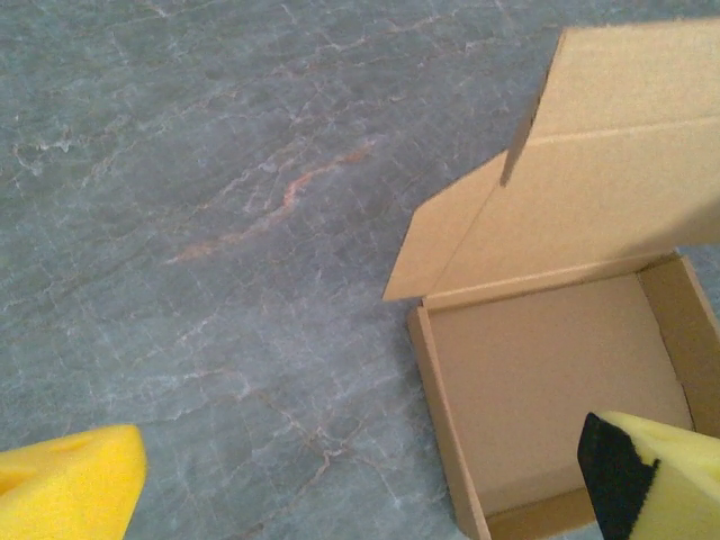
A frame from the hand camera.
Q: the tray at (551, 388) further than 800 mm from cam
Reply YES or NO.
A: NO.
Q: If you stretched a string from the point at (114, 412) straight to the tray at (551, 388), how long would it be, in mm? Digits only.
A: 292
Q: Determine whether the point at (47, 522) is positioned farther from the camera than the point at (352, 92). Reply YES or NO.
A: NO.
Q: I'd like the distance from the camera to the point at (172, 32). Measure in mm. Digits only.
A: 353
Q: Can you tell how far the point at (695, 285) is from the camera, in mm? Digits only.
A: 309
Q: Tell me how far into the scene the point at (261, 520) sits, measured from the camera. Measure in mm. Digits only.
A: 267
